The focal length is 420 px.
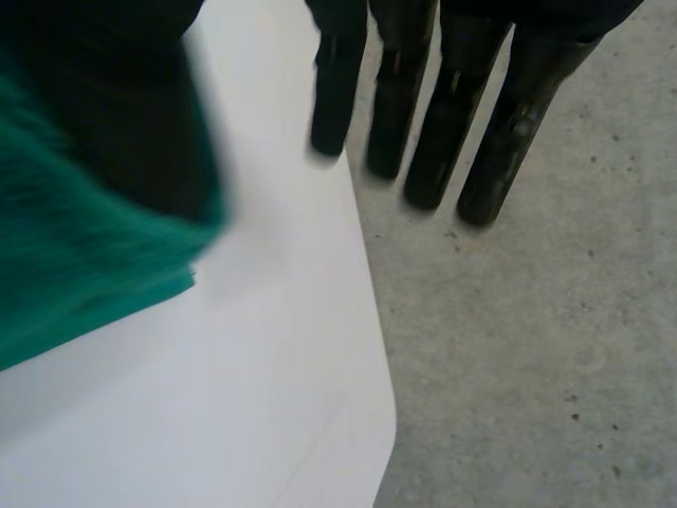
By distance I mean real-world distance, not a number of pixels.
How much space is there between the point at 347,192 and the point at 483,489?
411mm

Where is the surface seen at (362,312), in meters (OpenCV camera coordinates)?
(0.032, 0.071, 0.479)

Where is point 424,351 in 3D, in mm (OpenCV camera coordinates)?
(113, 127, 522)

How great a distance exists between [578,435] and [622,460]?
50 mm

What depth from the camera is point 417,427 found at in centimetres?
54.0

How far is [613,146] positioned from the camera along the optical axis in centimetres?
42.2

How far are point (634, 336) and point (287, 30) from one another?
1.572ft

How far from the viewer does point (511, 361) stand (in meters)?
0.488

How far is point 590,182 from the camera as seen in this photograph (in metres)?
0.433

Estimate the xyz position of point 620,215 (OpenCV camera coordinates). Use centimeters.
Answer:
(29.7, -3.7, 42.9)

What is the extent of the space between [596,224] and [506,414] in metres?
0.243

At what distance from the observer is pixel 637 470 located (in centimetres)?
46.0

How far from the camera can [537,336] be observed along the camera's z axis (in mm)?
474

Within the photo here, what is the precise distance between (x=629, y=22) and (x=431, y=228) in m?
0.277

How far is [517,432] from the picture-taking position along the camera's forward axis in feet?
1.633

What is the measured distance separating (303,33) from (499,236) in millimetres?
310

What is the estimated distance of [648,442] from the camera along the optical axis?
1.482 feet

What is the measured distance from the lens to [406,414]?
0.542 meters
